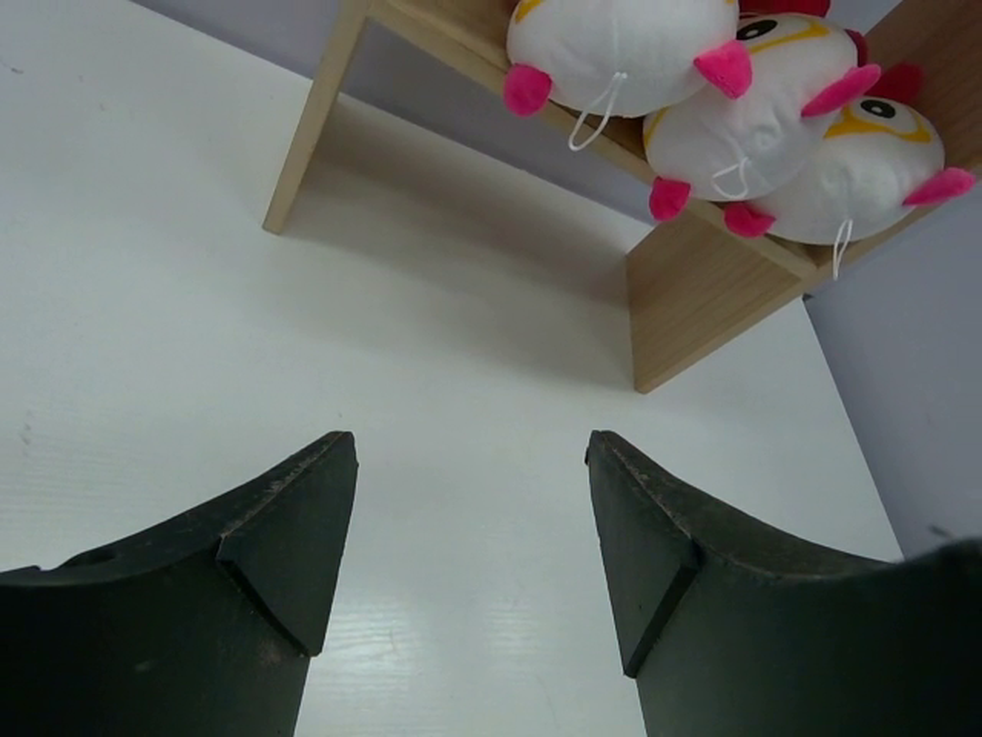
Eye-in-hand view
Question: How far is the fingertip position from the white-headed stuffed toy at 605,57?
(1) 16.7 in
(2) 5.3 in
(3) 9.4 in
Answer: (3)

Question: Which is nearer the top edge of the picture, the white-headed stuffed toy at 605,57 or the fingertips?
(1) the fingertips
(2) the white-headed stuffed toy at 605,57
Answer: (2)

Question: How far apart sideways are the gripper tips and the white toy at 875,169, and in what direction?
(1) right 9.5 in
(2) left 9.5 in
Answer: (1)

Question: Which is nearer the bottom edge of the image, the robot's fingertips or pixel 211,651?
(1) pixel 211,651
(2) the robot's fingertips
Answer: (1)

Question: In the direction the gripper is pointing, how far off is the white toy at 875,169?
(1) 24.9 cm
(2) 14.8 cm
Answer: (1)

